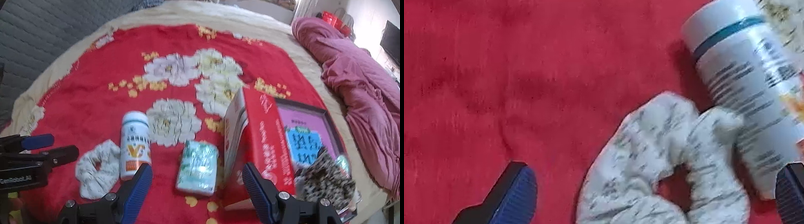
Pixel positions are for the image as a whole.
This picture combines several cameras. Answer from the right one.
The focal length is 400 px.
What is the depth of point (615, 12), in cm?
23.2
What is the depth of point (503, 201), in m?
0.093
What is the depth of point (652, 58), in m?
0.224
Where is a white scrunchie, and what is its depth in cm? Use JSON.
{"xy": [664, 212], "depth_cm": 16.9}
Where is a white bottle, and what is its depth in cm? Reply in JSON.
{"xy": [758, 92], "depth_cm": 19.3}
